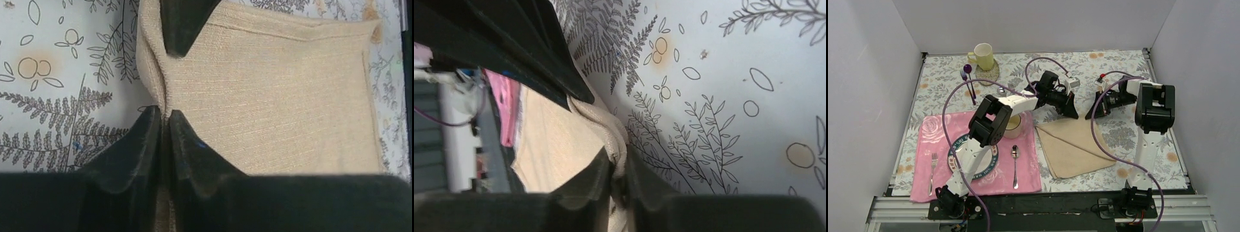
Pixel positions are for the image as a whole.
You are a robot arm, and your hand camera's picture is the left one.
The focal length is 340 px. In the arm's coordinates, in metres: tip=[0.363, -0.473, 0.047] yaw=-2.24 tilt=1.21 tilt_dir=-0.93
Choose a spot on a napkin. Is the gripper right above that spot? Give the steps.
Napkin: pixel (277, 89)
Where the gripper would land: (141, 120)
Gap right in the picture ≈ 0.100 m
Gap up in the picture ≈ 0.027 m
Picture right, in the arm's axes = (cos(yaw), sin(yaw)) = (cos(-2.24), sin(-2.24)) = (-0.620, -0.784)
Picture up, in the arm's axes = (-sin(yaw), cos(yaw)) = (0.784, -0.620)
Move = gap right · picture right + gap up · picture up = 0.100 · (-0.620, -0.784) + 0.027 · (0.784, -0.620) = (-0.041, -0.095) m
Goal = tip + move = (0.363, -0.473) + (-0.041, -0.095) = (0.322, -0.568) m
Distance to move = √((-0.041)² + (-0.095)²) = 0.103 m
Lined up (within 0.02 m)? 0.103 ≥ 0.02, so no
